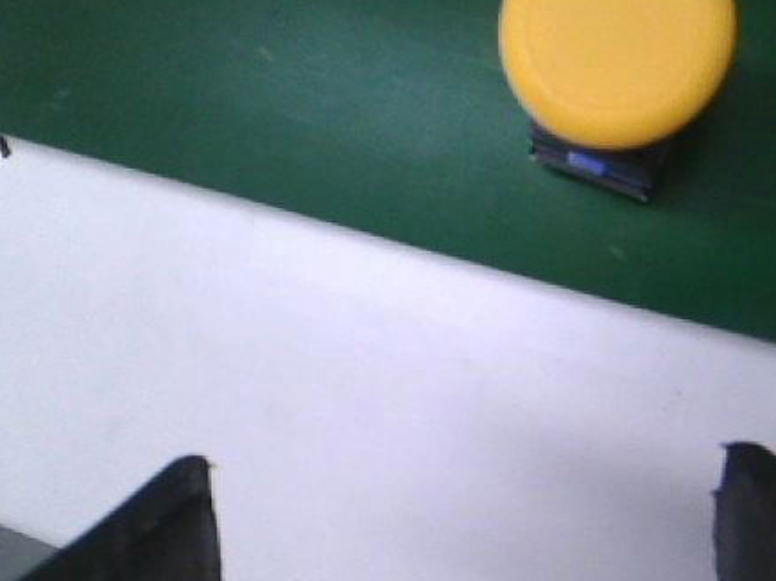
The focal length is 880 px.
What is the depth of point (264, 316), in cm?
30.6
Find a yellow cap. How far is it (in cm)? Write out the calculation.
Pixel: (619, 11)
Edges: (500, 28), (735, 28)
Apparent size = 735 - 500 = 235 px
Real size: about 3.8 cm
Distance = focal length * real size / apparent size = 880 * 3.8 / 235 = 14.2 cm
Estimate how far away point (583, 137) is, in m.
0.148
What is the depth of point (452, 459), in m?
0.295
